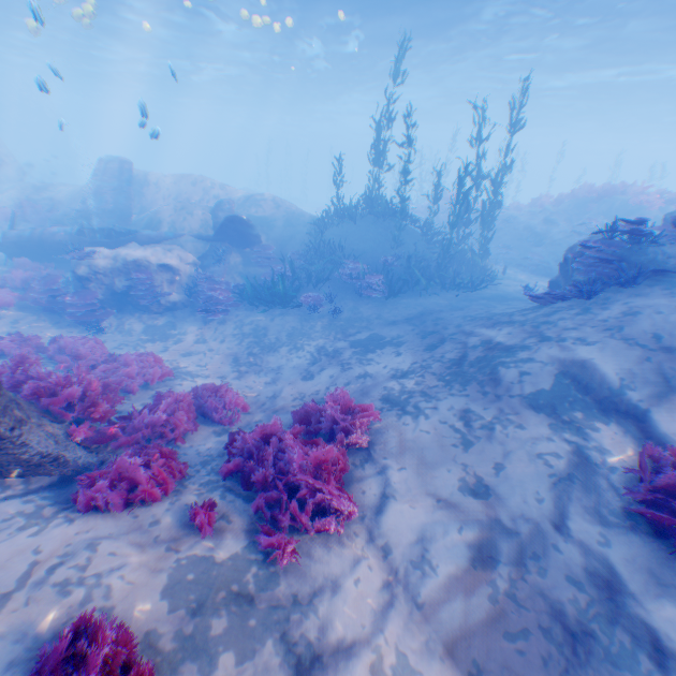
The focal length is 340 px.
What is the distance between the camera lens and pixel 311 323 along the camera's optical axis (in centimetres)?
1203

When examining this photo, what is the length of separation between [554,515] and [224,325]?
11.1 metres

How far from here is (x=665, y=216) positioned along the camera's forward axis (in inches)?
412

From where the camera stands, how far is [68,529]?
11.7 feet

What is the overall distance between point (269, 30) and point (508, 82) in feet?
69.8

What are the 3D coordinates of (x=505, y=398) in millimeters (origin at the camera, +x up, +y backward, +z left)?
(-1028, -5810, -2849)

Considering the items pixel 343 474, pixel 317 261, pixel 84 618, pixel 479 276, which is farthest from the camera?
pixel 317 261

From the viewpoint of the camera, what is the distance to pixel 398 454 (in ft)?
17.9

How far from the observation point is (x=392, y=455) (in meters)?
5.47

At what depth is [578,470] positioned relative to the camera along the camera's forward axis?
441 cm

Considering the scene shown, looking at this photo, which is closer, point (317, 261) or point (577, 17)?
point (317, 261)

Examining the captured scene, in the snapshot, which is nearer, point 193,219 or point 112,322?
point 112,322

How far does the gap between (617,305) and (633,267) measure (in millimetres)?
1227

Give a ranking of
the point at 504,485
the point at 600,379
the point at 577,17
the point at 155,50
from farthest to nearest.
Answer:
the point at 155,50 → the point at 577,17 → the point at 600,379 → the point at 504,485

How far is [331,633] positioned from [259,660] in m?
0.70

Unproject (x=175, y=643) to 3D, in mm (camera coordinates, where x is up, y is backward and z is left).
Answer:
(-2440, -2749, 1298)

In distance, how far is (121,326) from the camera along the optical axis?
40.1 feet

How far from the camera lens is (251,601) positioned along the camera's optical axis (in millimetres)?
3235

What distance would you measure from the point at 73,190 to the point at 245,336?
1949 centimetres

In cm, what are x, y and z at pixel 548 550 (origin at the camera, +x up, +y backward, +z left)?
(-232, -374, -230)

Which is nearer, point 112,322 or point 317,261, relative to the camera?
point 112,322

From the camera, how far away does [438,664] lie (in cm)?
313

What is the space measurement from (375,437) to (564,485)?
9.07 ft
